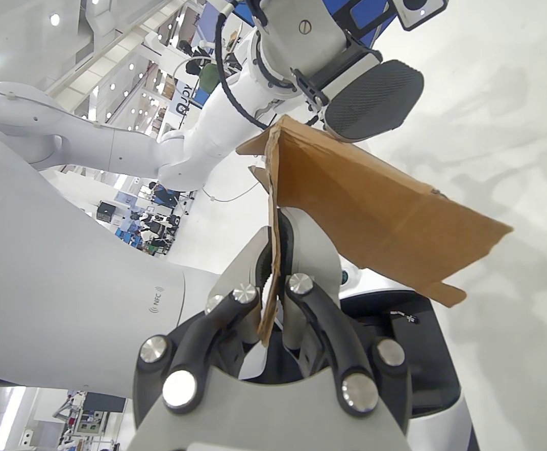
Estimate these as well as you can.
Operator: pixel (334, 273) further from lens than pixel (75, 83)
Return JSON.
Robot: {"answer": false}
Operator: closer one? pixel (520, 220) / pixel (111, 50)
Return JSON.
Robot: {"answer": "pixel (520, 220)"}
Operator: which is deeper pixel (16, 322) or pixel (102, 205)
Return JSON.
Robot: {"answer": "pixel (102, 205)"}
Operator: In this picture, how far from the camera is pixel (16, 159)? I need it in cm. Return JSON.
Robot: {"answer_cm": 27.1}
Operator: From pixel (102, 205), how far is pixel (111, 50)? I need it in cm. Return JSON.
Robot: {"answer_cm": 330.7}
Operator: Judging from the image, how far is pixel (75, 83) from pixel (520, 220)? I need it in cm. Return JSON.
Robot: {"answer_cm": 656.1}
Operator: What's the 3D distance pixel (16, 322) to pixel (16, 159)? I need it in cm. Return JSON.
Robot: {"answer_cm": 19.3}
